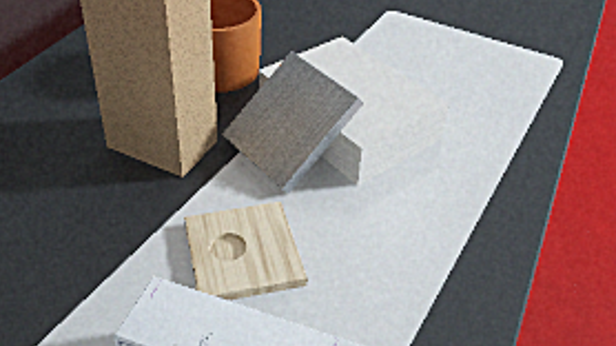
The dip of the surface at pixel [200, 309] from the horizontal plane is 0°.
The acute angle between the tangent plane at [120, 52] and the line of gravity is 0°.
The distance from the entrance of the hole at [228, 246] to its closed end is 5 millimetres.
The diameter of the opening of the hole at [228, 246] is 27 millimetres.
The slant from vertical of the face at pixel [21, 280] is 90°.
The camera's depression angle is 42°.
